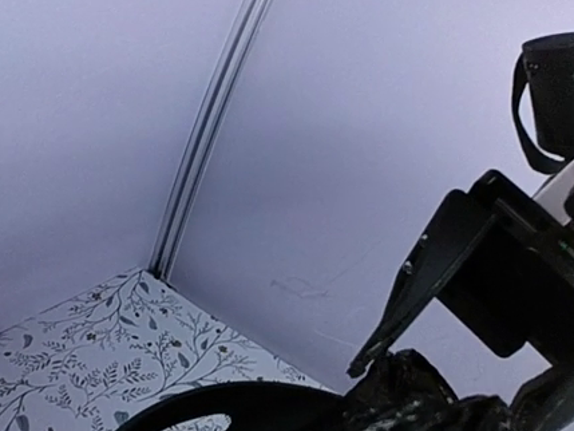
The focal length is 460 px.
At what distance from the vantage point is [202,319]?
719 millimetres

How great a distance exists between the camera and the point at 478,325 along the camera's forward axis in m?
0.197

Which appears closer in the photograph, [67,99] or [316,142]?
[67,99]

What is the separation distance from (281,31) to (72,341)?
54.1cm

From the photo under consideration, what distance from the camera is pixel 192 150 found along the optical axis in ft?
2.423

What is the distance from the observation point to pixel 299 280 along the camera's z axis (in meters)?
0.740

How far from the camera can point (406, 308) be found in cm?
15.7

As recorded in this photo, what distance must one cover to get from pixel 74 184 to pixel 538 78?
51.3 centimetres

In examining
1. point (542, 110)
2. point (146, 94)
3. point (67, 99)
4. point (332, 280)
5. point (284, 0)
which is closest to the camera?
point (542, 110)

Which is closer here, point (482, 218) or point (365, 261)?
point (482, 218)

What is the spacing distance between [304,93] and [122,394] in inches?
19.35

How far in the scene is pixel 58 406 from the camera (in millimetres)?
453

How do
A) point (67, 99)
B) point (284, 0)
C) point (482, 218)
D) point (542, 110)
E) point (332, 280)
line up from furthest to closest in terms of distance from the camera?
1. point (332, 280)
2. point (284, 0)
3. point (67, 99)
4. point (542, 110)
5. point (482, 218)

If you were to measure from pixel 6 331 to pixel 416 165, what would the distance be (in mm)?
610

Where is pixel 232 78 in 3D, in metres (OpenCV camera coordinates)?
(-0.087, -0.217, 0.698)

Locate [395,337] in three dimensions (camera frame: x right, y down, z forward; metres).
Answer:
(0.038, 0.043, 0.155)

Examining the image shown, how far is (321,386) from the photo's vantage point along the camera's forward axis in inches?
27.56

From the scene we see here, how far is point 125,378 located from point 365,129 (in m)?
0.478

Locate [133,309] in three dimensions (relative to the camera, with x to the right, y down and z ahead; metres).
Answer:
(-0.238, 0.144, 0.667)

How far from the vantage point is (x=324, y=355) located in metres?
0.752

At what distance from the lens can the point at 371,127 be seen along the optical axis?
64.3 centimetres

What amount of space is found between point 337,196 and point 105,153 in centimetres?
34.1
